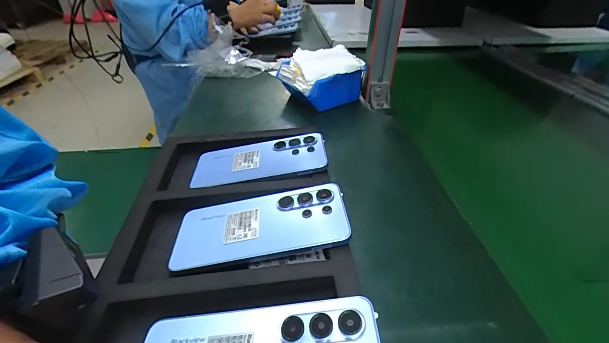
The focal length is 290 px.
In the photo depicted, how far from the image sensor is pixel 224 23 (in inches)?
28.22

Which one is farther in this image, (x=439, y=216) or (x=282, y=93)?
(x=282, y=93)

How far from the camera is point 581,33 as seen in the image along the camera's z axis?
3.102ft

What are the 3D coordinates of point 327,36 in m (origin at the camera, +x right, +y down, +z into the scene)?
(0.081, -0.466, 1.017)

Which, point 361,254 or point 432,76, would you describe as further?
point 432,76

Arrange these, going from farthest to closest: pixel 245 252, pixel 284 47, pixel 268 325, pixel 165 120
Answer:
1. pixel 165 120
2. pixel 284 47
3. pixel 245 252
4. pixel 268 325

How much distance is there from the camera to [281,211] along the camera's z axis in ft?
0.975

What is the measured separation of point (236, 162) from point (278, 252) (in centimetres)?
16.3

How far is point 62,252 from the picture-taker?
20.0cm

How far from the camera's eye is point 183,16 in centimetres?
80.2

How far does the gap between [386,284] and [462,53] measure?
94.2 cm

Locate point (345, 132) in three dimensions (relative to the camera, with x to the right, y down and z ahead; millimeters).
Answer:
(66, -64, 480)

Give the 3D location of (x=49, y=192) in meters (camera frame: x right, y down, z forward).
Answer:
(-0.215, 0.018, 0.247)

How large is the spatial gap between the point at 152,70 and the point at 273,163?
90.3 cm

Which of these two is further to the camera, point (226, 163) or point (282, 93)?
point (282, 93)

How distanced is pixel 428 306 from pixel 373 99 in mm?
407

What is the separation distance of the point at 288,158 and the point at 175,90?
0.828 meters

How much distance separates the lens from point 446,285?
264 millimetres

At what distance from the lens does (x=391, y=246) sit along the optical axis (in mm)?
303

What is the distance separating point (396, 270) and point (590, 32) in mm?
1190

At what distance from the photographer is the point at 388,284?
26.9 cm

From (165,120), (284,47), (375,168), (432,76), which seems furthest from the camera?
(165,120)

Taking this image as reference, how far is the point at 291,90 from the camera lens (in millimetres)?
558
